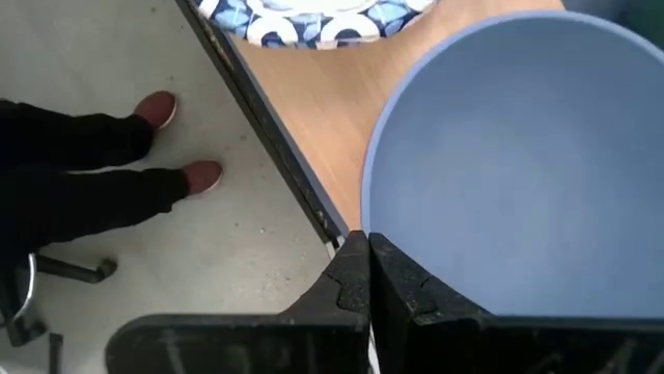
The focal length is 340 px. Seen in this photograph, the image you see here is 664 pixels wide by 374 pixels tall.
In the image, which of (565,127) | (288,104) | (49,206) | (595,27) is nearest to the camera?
(595,27)

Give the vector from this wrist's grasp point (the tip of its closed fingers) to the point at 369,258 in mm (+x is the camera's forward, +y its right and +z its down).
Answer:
(-24, -2, -1)

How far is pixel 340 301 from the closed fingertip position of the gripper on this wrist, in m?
0.049

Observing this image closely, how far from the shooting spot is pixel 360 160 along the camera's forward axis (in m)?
0.231

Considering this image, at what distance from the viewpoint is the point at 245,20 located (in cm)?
15.7

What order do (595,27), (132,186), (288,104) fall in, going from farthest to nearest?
(132,186) > (288,104) > (595,27)

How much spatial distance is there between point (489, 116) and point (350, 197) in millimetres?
105

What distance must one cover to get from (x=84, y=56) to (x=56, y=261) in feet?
2.196

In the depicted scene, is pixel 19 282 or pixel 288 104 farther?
pixel 19 282

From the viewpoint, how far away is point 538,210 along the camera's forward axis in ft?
0.582

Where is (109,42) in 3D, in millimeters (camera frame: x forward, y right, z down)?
(1052, -724, -470)

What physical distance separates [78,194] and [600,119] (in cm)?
80.5

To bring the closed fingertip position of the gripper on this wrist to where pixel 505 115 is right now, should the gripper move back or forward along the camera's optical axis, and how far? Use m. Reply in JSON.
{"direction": "forward", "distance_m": 0.059}

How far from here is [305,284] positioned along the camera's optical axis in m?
1.128

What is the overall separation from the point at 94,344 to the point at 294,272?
78.5 cm

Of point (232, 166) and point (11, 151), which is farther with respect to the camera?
point (232, 166)

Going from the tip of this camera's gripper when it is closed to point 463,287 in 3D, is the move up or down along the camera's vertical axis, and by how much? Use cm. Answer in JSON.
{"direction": "down", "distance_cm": 3.0}

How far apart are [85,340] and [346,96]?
1.459m

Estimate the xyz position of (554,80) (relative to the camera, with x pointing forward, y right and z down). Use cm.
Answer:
(15.4, 10.2, -5.1)

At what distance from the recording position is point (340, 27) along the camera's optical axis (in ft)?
0.507

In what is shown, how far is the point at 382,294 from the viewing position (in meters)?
0.078

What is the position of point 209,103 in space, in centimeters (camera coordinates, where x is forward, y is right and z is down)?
(106.6, -40.7, -27.6)

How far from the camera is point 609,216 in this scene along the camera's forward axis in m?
0.163

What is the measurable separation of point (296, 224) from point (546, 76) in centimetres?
99.2

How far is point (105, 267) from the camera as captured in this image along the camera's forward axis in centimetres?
111.1

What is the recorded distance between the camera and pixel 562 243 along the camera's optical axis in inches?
6.75
